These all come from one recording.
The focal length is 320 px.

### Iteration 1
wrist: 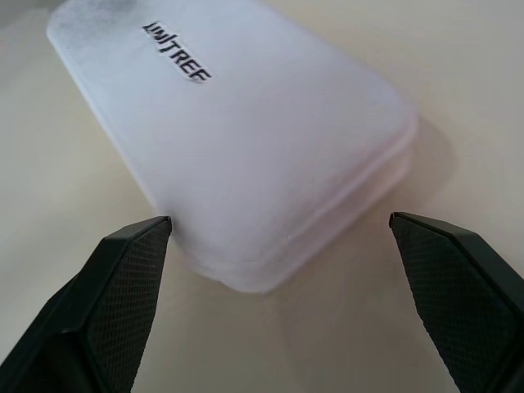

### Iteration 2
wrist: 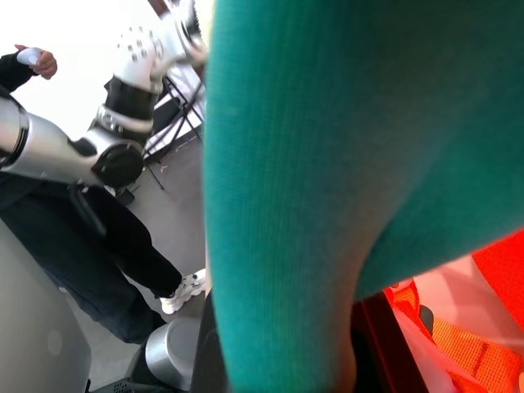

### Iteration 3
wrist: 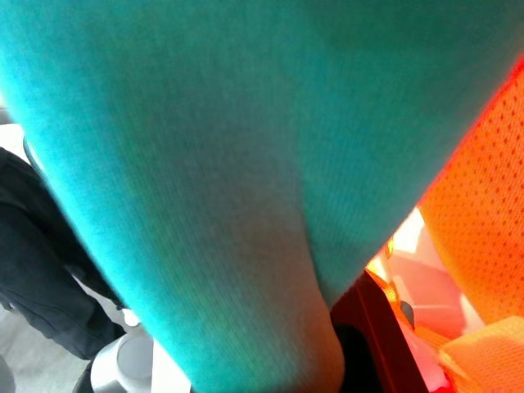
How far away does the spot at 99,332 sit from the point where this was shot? about 71.5 cm
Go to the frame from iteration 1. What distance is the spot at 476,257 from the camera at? about 6.6 cm
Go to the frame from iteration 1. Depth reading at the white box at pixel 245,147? about 10.0 cm
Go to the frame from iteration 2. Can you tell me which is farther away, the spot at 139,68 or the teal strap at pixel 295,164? the spot at 139,68
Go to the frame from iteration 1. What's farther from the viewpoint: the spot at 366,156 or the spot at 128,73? the spot at 128,73
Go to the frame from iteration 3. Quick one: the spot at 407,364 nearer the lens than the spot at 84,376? yes
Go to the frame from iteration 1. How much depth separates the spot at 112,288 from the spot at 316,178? about 2.8 cm
